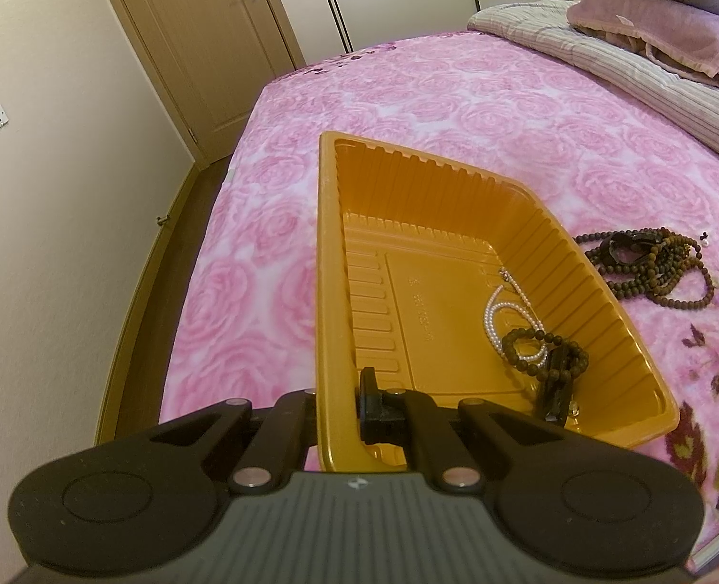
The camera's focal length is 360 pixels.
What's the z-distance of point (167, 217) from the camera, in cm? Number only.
167.6
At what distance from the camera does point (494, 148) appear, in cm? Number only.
46.2
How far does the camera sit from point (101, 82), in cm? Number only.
116.8
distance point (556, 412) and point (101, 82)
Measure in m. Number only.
2.016
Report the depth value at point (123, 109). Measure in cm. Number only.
136.0
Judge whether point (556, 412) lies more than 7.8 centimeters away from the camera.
Yes
